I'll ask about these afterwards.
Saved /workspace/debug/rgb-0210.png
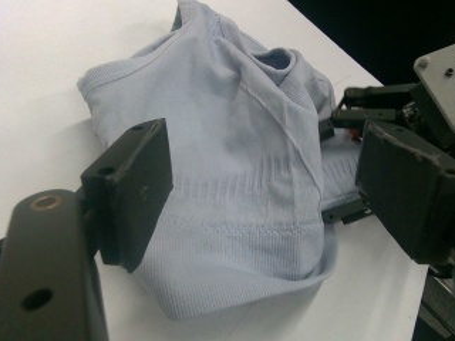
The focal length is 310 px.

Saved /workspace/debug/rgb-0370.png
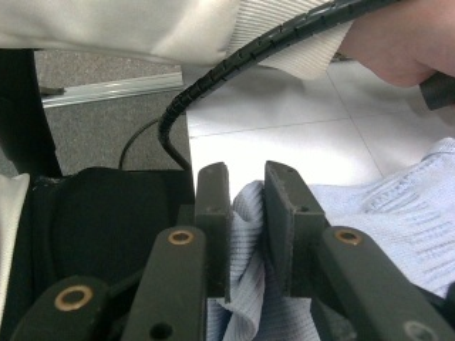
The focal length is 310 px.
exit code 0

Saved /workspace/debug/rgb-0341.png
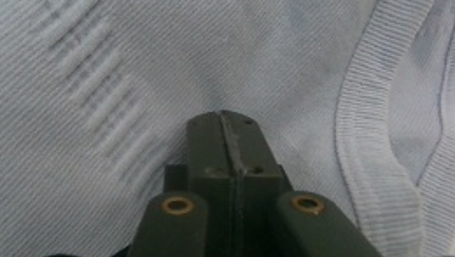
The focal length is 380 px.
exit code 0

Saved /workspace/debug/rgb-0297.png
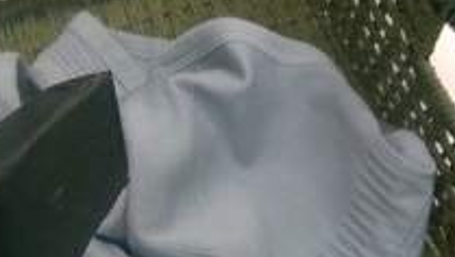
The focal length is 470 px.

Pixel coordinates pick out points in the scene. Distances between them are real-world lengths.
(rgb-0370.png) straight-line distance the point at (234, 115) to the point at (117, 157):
35 inches
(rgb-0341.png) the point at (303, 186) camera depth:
5 inches
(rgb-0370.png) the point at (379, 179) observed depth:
7 inches
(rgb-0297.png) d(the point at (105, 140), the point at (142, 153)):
4 inches
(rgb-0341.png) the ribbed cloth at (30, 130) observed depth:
3 inches
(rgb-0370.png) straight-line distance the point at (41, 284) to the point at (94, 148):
35 inches
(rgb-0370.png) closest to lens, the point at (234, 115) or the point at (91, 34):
The point at (91, 34)
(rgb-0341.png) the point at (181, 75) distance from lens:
4 inches
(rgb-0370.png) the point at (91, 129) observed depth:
43 inches
